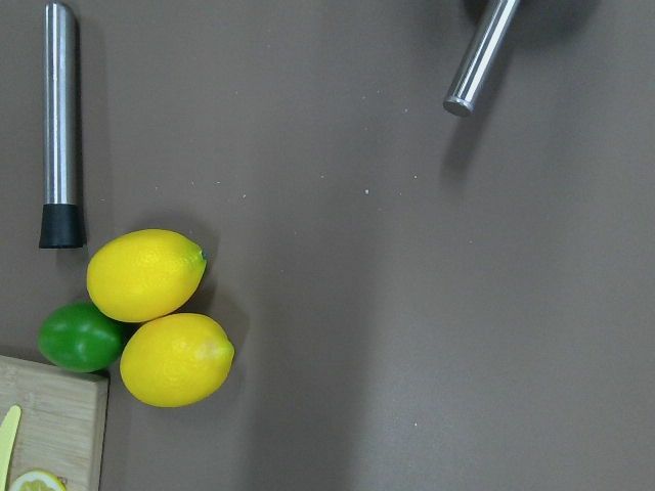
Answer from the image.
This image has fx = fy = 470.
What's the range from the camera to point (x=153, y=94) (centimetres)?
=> Estimated at 39.3 cm.
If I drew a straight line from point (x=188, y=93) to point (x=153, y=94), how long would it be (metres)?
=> Somewhere around 0.032 m.
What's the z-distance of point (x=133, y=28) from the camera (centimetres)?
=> 39.7 cm.
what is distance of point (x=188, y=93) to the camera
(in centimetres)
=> I'd estimate 38.6 cm.
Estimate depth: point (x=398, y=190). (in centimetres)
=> 35.2 cm, roughly.
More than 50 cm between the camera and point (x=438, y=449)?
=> no
